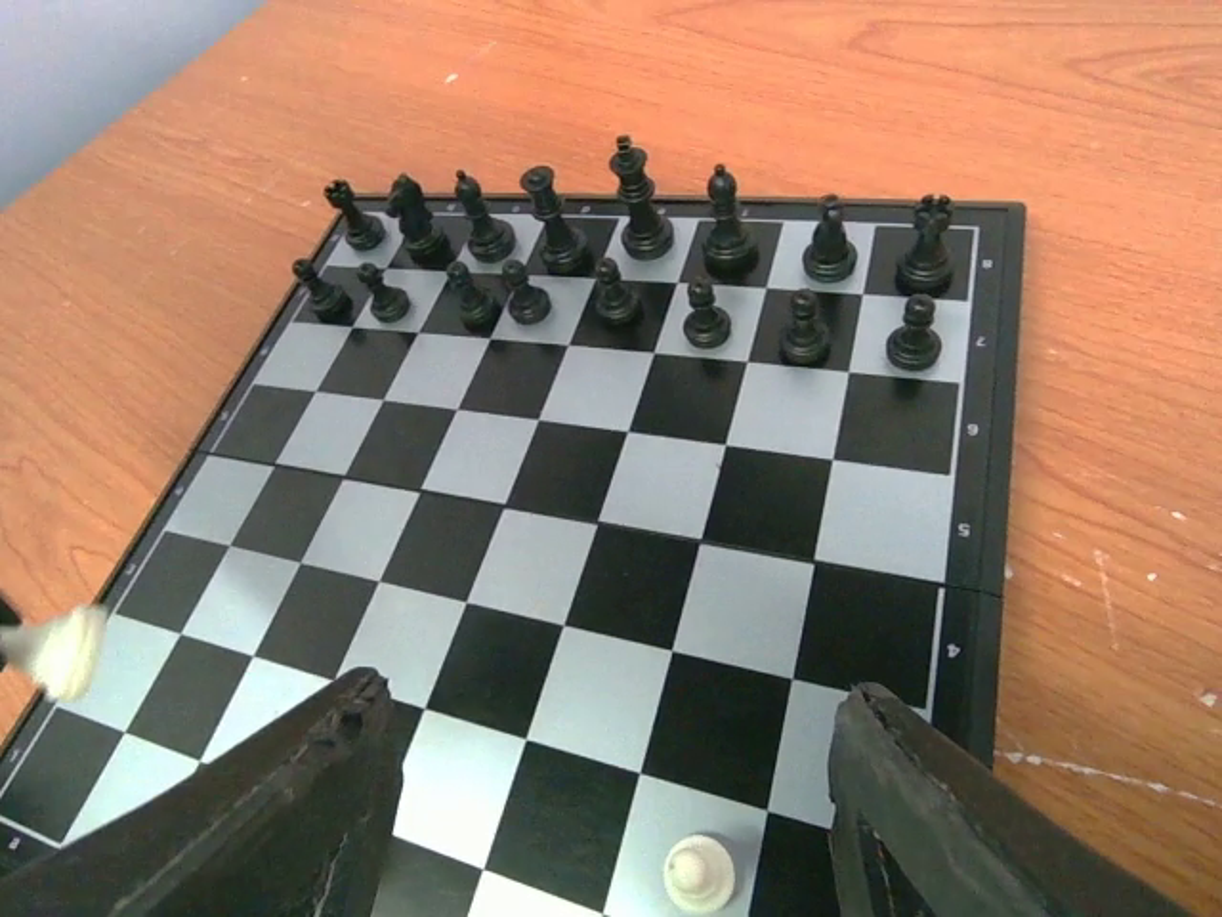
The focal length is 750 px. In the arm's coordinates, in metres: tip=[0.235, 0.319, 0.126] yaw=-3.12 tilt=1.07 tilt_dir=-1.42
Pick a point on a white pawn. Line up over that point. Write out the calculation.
White pawn: at (697, 874)
Going straight down, the gripper lands at: (721, 813)
Offset right in the picture ≈ -0.006 m
Offset up in the picture ≈ -0.013 m
Picture right, in the arm's axes = (cos(yaw), sin(yaw)) = (cos(-3.12), sin(-3.12)) = (-1.000, -0.022)
Picture up, in the arm's axes = (-sin(yaw), cos(yaw)) = (0.022, -1.000)
Move = offset right × picture right + offset up × picture up = -0.006 × (-1.000, -0.022) + (-0.013) × (0.022, -1.000) = (0.006, 0.013) m
Goal = tip + move = (0.235, 0.319) + (0.006, 0.013) = (0.241, 0.332) m
Distance to move = √(0.006² + 0.013²) = 0.014 m
Already lined up (within 0.02 m)? 0.014 < 0.02, so yes
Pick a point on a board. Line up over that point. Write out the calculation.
Board: at (621, 554)
Going straight down, the gripper lands at: (721, 813)
Offset right in the picture ≈ -0.024 m
Offset up in the picture ≈ 0.069 m
Picture right, in the arm's axes = (cos(yaw), sin(yaw)) = (cos(-3.12), sin(-3.12)) = (-1.000, -0.022)
Picture up, in the arm's axes = (-sin(yaw), cos(yaw)) = (0.022, -1.000)
Move = offset right × picture right + offset up × picture up = -0.024 × (-1.000, -0.022) + 0.069 × (0.022, -1.000) = (0.026, -0.068) m
Goal = tip + move = (0.235, 0.319) + (0.026, -0.068) = (0.261, 0.251) m
Distance to move = √(0.026² + (-0.068)²) = 0.073 m
Already lined up (within 0.02 m)? 0.073 ≥ 0.02, so no
